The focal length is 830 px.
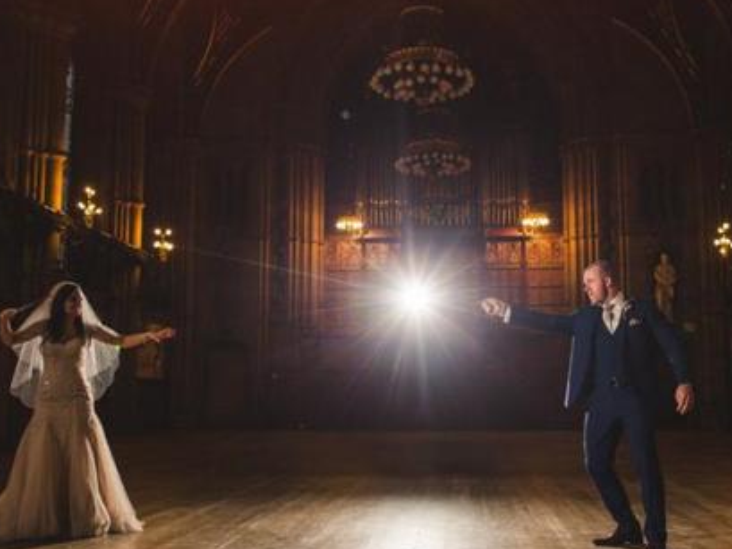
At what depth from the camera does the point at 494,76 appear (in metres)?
27.4

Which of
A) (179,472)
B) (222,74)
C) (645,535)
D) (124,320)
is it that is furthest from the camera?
(222,74)

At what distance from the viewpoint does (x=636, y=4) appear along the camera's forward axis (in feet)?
82.9

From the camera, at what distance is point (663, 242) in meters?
24.6

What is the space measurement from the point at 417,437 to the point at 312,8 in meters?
14.8

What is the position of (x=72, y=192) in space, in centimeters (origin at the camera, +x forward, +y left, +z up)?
(2182, 760, 212)

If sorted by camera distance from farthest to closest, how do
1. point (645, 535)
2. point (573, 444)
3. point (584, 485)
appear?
point (573, 444), point (584, 485), point (645, 535)

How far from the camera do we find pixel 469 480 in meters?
9.67

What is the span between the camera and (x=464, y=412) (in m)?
23.9

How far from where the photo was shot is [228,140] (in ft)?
87.0

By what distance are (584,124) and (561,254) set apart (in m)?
4.14

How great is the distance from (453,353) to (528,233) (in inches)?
172

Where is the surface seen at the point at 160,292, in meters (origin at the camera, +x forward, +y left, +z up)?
(24.31, 5.98, -0.53)

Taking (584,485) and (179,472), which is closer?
(584,485)

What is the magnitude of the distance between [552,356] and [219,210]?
36.5ft

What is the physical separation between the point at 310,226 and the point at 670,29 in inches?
485

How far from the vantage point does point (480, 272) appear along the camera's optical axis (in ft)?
83.2

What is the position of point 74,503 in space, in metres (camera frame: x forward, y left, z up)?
(5.89, 2.07, -1.63)

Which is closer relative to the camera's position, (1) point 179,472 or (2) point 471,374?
(1) point 179,472

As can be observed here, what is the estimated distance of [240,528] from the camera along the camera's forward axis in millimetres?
6214

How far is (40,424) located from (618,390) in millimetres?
4041

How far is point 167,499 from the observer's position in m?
7.99

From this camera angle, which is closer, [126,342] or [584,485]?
[126,342]
